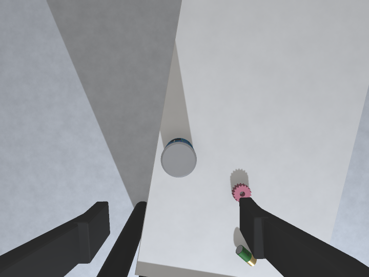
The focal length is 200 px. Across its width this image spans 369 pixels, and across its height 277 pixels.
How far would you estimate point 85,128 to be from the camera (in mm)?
1105

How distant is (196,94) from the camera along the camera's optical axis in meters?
0.506

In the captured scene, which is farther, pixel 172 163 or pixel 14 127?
pixel 14 127

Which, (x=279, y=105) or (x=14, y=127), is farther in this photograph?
(x=14, y=127)

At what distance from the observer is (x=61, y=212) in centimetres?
114.1

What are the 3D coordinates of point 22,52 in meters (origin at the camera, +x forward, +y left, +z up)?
(1.068, 0.859, 0.456)

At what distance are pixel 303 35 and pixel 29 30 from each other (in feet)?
4.213

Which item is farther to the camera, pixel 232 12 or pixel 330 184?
pixel 330 184

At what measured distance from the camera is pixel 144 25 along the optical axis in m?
1.066

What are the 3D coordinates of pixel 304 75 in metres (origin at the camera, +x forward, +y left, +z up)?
(0.506, -0.301, 0.159)

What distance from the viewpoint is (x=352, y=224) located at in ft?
3.848

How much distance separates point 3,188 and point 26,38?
82.8cm

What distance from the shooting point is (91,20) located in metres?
1.060

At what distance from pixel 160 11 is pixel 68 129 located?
0.806m

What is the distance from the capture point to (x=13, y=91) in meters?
1.083

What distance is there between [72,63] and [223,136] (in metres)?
0.980

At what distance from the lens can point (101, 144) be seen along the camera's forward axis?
3.652 ft
